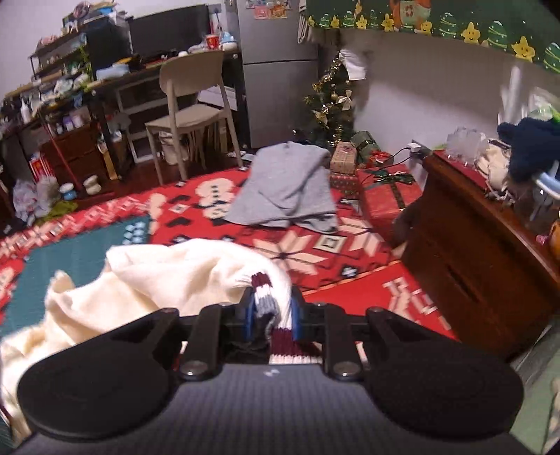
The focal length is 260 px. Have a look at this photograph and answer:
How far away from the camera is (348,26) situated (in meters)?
0.888

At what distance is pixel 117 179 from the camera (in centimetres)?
170.2

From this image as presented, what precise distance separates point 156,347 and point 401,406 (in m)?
0.062

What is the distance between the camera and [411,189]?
88.5cm

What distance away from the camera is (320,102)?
1.411 metres

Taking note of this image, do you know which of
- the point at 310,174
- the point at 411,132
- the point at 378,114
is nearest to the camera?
the point at 310,174

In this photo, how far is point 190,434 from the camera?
0.034 m

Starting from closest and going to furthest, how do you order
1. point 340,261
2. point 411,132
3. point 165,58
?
1. point 340,261
2. point 411,132
3. point 165,58

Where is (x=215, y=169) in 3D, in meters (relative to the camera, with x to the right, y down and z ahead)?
(-0.360, -0.390, 1.634)

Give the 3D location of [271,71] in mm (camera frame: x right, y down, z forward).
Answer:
(6, -1007, 1443)

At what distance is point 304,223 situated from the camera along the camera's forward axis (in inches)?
14.33

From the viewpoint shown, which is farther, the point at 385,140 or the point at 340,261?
the point at 385,140

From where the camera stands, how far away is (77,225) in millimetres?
425

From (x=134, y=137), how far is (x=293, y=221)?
1903 mm

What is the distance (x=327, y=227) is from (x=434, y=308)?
0.179 meters

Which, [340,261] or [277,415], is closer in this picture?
[277,415]

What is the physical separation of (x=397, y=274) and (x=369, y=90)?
1280 millimetres

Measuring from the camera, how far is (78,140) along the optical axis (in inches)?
56.24

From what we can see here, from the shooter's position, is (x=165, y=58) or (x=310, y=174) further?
(x=165, y=58)

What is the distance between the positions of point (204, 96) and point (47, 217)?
140.1 cm

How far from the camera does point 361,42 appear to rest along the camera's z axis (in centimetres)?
100.3

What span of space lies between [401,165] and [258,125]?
101.2cm

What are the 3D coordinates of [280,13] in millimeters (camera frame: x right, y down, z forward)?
(64, -1324, 1184)
